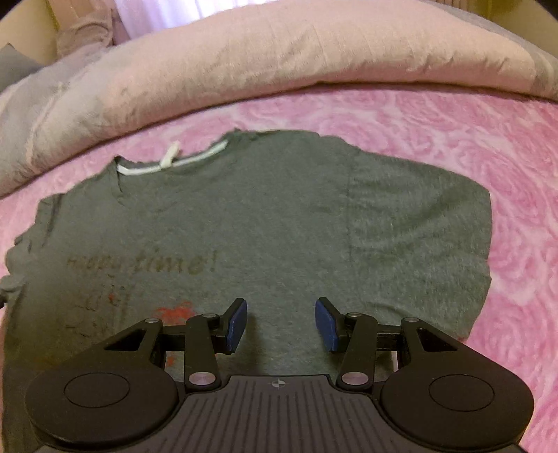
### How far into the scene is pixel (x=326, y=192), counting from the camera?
About 9.3in from the camera.

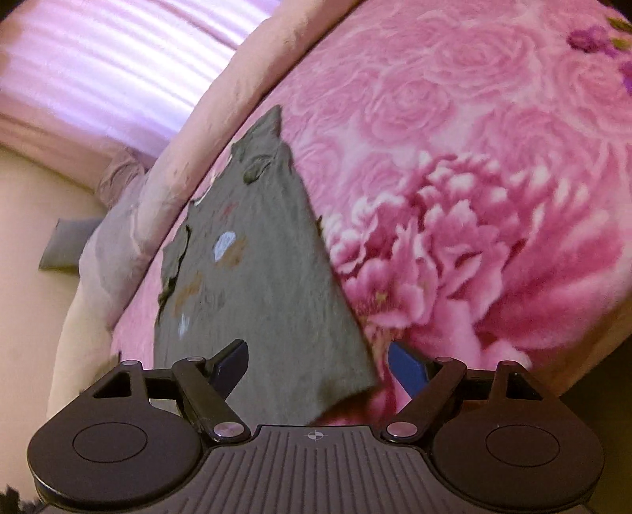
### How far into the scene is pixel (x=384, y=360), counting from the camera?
About 7.4in from the camera.

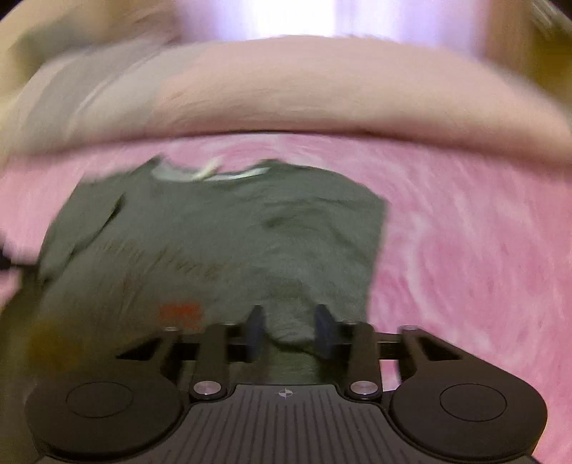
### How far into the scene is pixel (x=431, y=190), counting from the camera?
About 11.9in from the camera.

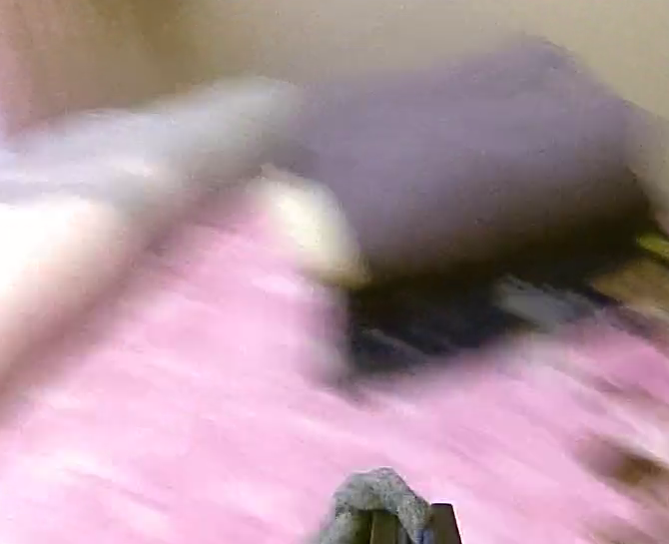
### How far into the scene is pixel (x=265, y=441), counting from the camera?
About 23.2in from the camera.

